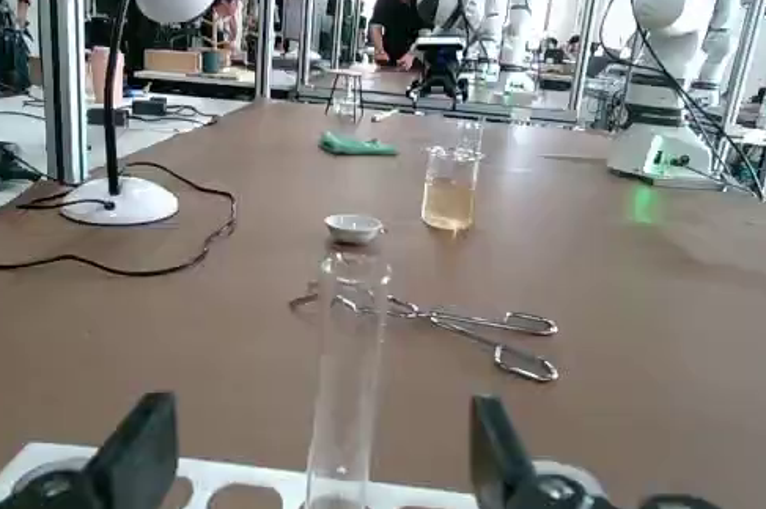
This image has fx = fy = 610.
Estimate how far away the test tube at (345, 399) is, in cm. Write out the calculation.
True size ≈ 1.7 cm
Opposite edges: (317, 398), (377, 402)
Size in the image = sqrt((377 - 317)^2 + (402 - 398)^2) = 60 px
Depth = focal length * true size / size in the image = 610 * 1.7 / 60 = 17.3 cm
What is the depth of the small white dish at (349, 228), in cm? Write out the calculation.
True size ≈ 6.2 cm
Opposite edges: (329, 229), (383, 229)
Size in the image = 383 - 329 = 54 px
Depth = focal length * true size / size in the image = 610 * 6.2 / 54 = 70.0 cm
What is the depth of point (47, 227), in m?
0.687
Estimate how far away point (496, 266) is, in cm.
68.7
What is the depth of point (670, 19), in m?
1.145
